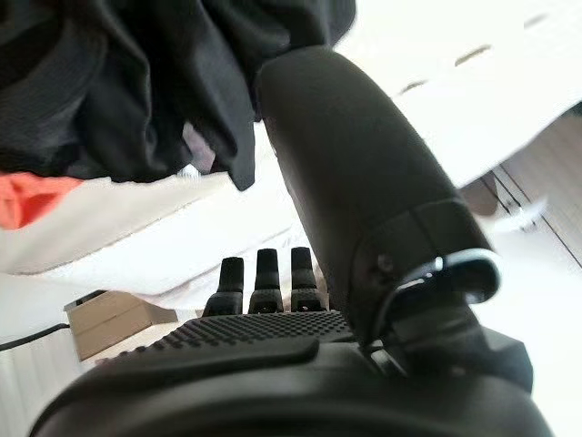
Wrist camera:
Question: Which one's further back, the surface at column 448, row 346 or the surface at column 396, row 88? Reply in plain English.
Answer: Of the surface at column 448, row 346 and the surface at column 396, row 88, the one sitting further away is the surface at column 396, row 88.

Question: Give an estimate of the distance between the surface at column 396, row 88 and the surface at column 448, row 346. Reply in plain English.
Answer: Going straight from the surface at column 396, row 88 to the surface at column 448, row 346 covers 45.5 cm.

